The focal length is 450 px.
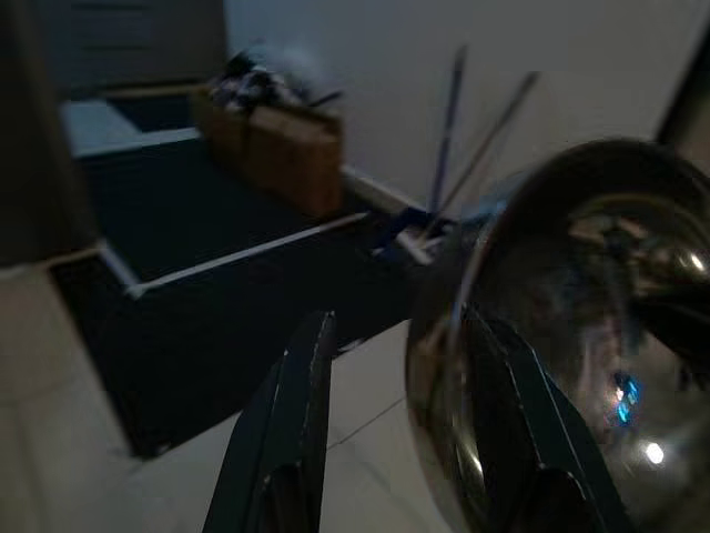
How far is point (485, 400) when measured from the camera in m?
0.09

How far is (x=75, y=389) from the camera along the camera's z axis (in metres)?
1.00

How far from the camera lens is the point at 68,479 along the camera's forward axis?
858 mm

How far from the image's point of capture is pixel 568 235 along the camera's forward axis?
0.18 meters

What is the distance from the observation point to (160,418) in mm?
964

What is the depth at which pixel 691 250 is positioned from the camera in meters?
0.19

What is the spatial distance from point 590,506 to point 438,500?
0.218 feet

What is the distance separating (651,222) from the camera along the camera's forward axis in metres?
0.18

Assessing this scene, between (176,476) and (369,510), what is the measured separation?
0.38 m

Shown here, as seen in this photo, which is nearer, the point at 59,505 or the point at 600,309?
the point at 600,309

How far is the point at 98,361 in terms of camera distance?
106.5cm

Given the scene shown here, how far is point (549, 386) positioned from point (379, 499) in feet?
2.97

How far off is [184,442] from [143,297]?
0.50 meters

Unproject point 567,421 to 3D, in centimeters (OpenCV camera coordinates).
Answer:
(3.3, 2.5, 7.3)

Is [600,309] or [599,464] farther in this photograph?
[600,309]

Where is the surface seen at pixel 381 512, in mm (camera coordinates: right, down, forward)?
(39, 468, 857)
